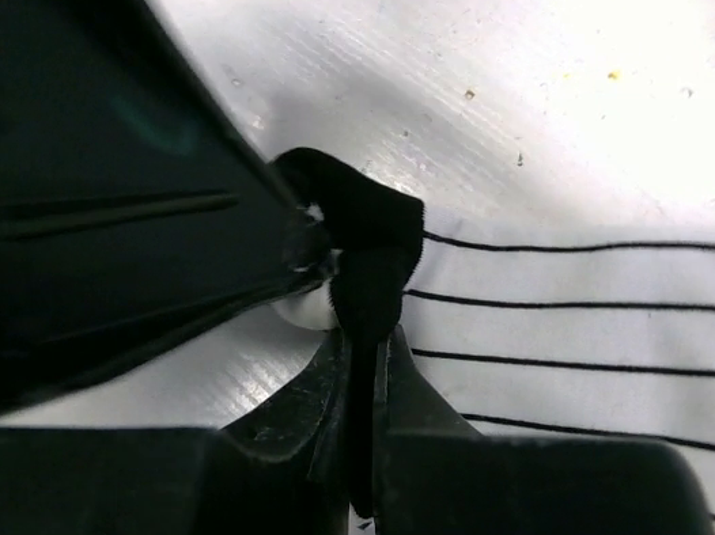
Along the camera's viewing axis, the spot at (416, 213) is 144 mm out.
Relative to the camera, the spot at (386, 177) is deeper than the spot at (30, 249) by 88 mm.
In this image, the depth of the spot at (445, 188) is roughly 159 mm.
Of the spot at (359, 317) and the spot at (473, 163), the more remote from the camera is the spot at (473, 163).
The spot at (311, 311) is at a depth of 140 mm.
